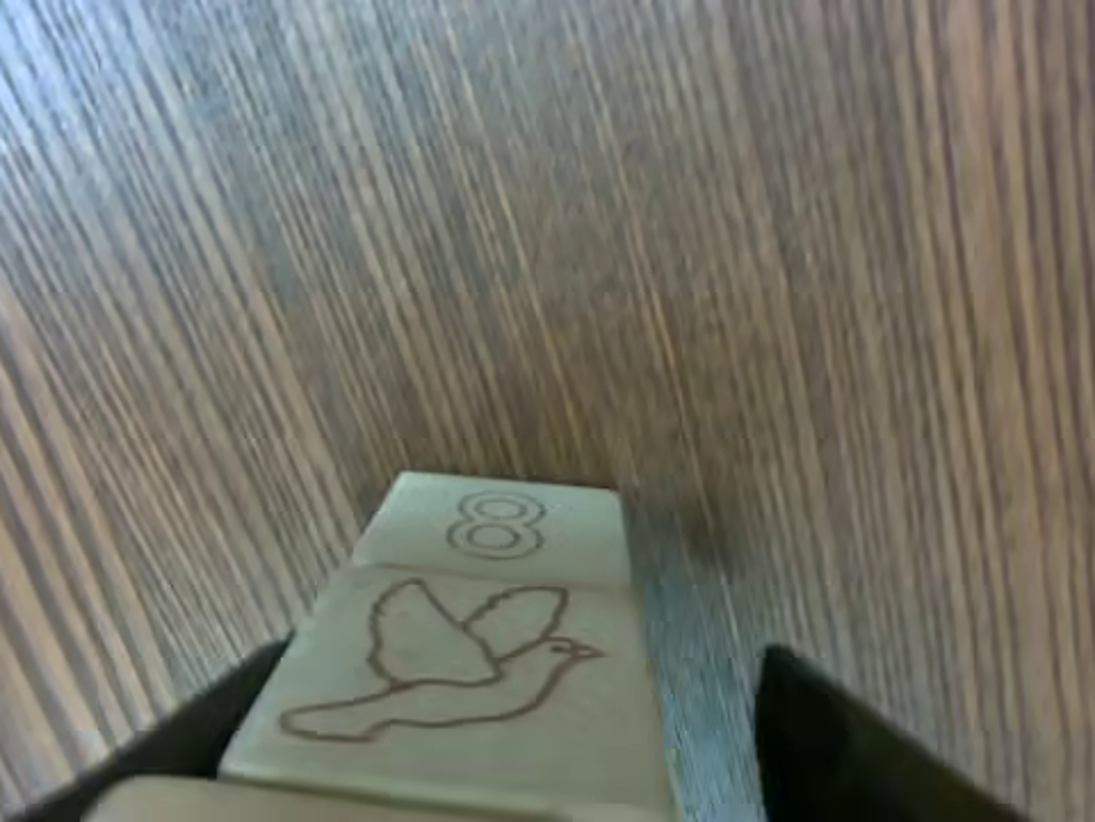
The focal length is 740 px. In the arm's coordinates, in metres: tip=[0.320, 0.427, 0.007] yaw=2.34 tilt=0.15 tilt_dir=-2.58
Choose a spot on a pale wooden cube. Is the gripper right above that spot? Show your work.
Pale wooden cube: pixel (461, 697)
Spot straight below the gripper: (525, 607)
Offset right in the image ≈ -0.007 m
Offset up in the image ≈ 0.019 m (as if seen from straight overhead; perspective puts the point's pixel below the landing spot)
Image right, in the arm's axes = (cos(yaw), sin(yaw)) = (cos(2.34), sin(2.34)) = (-0.696, 0.718)
Image up, in the arm's axes = (-sin(yaw), cos(yaw)) = (-0.718, -0.696)
Move = offset right × image right + offset up × image up = -0.007 × (-0.696, 0.718) + 0.019 × (-0.718, -0.696) = (-0.009, -0.018) m
New position = tip + move = (0.320, 0.427) + (-0.009, -0.018) = (0.311, 0.409) m
Length of the move = √((-0.009)² + (-0.018)²) = 0.02012 m
Lined up (within 0.02 m)? 0.02012 ≥ 0.02, so no
